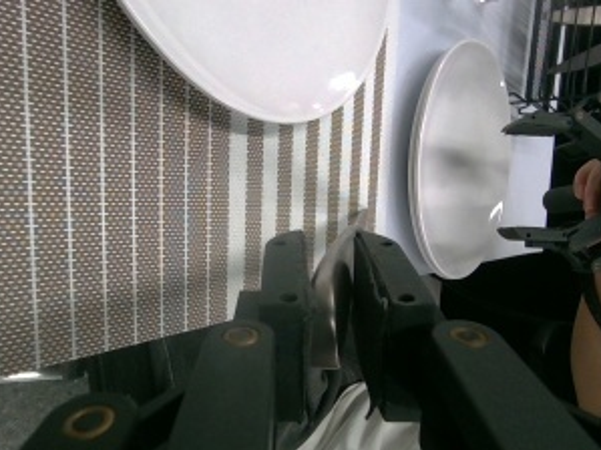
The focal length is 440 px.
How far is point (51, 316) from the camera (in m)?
0.161
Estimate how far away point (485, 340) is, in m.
0.068
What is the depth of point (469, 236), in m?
0.424
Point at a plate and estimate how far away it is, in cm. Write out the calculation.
Pixel: (461, 149)
Opposite edges: (446, 276), (474, 40)
Size in pixels = √((474 − 446)² + (276 − 40)²) = 238 px
Real size ≈ 19.6 cm
Depth = focal length × real size ÷ size in pixels = 440 × 19.6 ÷ 238 = 36.2 cm
